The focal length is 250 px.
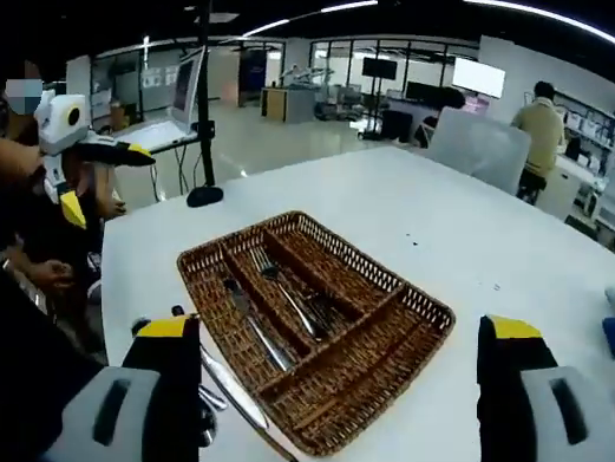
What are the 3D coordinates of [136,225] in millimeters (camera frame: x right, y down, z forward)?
(-432, -7, 520)

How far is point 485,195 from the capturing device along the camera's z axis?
2.259 ft

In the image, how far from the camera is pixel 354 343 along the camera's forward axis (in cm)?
30.2

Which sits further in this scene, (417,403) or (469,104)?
(469,104)

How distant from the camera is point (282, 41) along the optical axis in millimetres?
5173

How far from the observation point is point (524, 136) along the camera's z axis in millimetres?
675

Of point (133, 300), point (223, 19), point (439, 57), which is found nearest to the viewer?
point (133, 300)

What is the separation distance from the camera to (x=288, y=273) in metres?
0.409

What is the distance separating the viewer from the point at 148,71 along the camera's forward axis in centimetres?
424.5

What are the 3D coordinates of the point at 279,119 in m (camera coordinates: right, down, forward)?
(-0.622, -2.272, 4.777)

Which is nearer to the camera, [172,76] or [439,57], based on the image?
[439,57]

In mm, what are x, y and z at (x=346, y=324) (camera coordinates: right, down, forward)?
(51, 129, 325)

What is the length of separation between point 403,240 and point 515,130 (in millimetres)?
805

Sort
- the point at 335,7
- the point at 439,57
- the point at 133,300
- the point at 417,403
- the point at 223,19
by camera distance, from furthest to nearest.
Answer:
the point at 223,19 > the point at 439,57 > the point at 335,7 > the point at 133,300 > the point at 417,403

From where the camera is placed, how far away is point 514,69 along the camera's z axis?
8.535 feet

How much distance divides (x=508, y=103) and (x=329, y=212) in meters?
4.865

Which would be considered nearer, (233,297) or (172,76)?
(233,297)

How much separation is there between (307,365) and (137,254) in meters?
0.411

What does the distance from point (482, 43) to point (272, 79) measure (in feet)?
16.652

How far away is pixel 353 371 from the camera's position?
0.884ft

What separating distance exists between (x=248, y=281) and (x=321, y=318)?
0.116 m

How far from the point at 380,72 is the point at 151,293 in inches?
167.16

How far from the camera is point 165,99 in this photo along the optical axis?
15.860 feet
